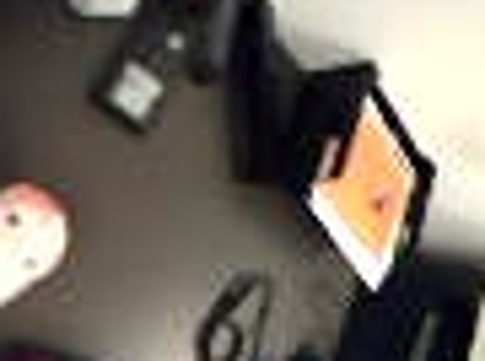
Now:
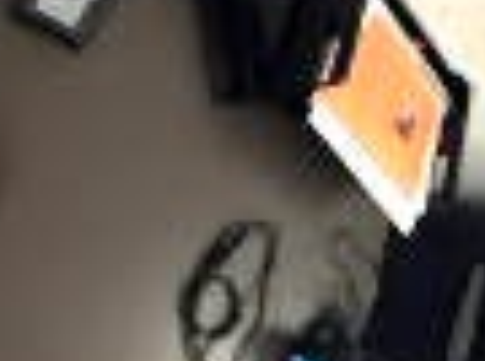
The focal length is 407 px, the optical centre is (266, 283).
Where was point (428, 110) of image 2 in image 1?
[399, 189]
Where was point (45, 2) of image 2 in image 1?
[123, 95]
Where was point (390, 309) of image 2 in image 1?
[353, 349]
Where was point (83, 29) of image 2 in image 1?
[148, 118]
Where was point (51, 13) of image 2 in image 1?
[126, 104]
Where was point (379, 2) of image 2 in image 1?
[372, 106]
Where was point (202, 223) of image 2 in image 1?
[217, 275]
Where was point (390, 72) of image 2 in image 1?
[373, 160]
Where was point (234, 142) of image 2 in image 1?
[247, 213]
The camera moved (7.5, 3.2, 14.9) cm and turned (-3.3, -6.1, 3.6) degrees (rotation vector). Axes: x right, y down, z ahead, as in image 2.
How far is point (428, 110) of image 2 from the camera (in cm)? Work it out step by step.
Match in image 1: (399, 189)
Lens distortion: too large to triangulate
Depth by eye ≈ 67.1 cm
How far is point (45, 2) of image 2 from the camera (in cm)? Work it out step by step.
Match in image 1: (123, 95)
Lens distortion: too large to triangulate
Depth by eye ≈ 32.9 cm
